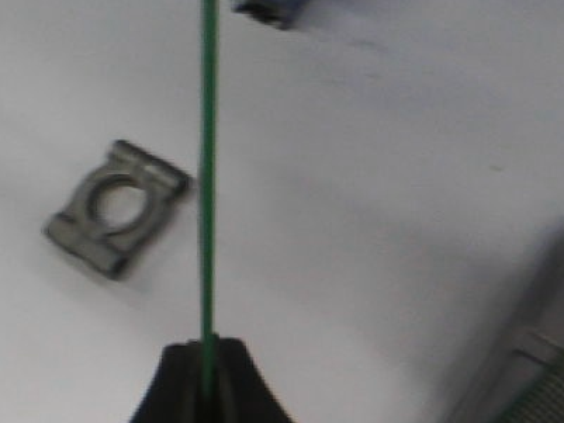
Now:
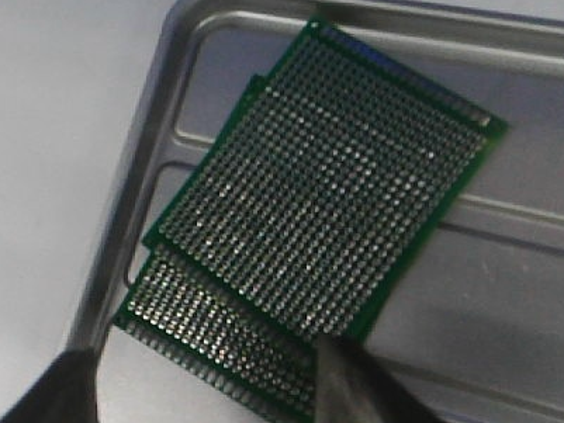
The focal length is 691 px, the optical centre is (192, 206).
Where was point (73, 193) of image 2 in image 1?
[433, 349]
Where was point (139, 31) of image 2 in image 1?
[513, 234]
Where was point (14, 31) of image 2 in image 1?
[399, 198]
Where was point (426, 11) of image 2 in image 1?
out of view
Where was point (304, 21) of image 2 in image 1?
out of view
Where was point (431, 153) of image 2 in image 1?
out of view
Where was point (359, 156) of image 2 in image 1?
out of view
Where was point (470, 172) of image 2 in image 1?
out of view
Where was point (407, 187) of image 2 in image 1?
out of view
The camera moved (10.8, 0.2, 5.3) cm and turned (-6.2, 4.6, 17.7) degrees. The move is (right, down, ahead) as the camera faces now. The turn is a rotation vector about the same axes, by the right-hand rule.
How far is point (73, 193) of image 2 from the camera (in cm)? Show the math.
In image 1: (433, 349)
Lens distortion: small
With the camera's turn undone = (433, 349) rotated by (6.2, -4.6, -17.7) degrees = (390, 203)
Shift in x = 390 - 73 = 317 px
Pixels from centre = 390 - 192 = 198 px
Depth = (focal length · move right - pixels from centre · move ahead) / shift = (691 · 10.8 - 198 · 5.3) / 317 = (7462.8 - 1049.4) / 317 = 6413.4 / 317 = 20.2 cm
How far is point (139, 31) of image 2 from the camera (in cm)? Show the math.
In image 1: (513, 234)
Lens distortion: small
With the camera's turn undone = (513, 234) rotated by (6.2, -4.6, -17.7) degrees = (433, 72)
Shift in x = 433 - 139 = 294 px
Pixels from centre = 433 - 192 = 241 px
Depth = (focal length · move right - pixels from centre · move ahead) / shift = (691 · 10.8 - 241 · 5.3) / 294 = (7462.8 - 1277.3) / 294 = 6185.5 / 294 = 21.0 cm
